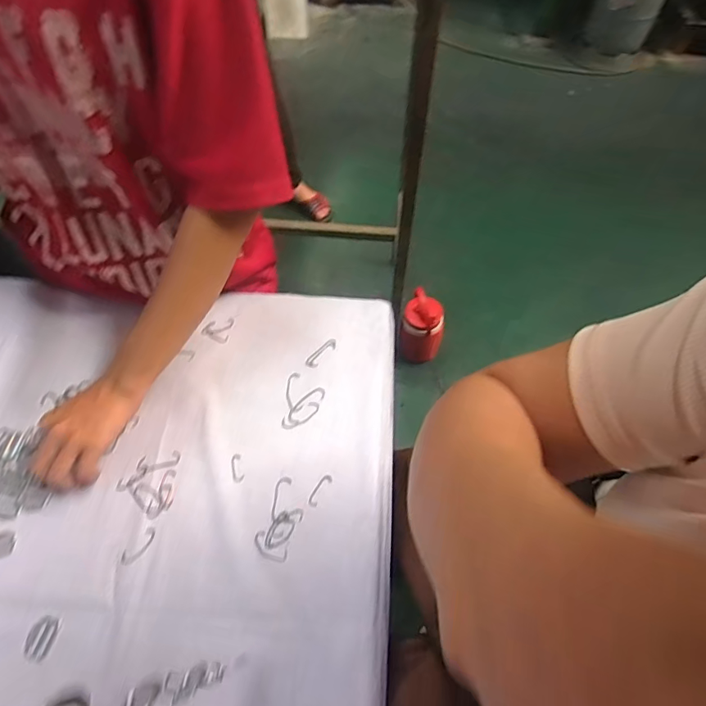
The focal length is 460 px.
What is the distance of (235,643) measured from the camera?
1.377 ft

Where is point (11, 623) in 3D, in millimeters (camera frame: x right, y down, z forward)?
(-317, 251, 430)

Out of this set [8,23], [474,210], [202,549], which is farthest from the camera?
[474,210]

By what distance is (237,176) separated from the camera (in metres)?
0.406

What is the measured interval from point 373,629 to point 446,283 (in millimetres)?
1464

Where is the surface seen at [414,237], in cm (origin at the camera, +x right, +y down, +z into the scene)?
(23.6, -44.3, 176.8)

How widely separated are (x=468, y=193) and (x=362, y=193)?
45.9 cm

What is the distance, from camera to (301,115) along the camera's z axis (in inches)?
84.54

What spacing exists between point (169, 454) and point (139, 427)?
5.1 cm

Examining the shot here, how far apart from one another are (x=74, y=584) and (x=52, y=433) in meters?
0.147

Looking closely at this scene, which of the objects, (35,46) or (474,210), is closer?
(35,46)

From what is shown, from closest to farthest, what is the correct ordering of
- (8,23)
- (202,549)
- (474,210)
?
1. (8,23)
2. (202,549)
3. (474,210)

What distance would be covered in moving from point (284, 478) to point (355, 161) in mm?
1831

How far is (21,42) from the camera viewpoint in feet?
1.140

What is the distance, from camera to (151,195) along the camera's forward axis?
46.0 centimetres

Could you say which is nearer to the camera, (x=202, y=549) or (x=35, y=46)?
(x=35, y=46)

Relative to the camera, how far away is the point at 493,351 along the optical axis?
1625 millimetres

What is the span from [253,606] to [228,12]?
503mm

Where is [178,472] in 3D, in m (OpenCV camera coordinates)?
(-0.189, 0.130, 0.502)

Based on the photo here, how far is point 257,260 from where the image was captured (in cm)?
64.3

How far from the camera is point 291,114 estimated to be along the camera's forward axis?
7.021 ft

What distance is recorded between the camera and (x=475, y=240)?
1.845 m

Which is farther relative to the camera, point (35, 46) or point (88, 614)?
point (88, 614)
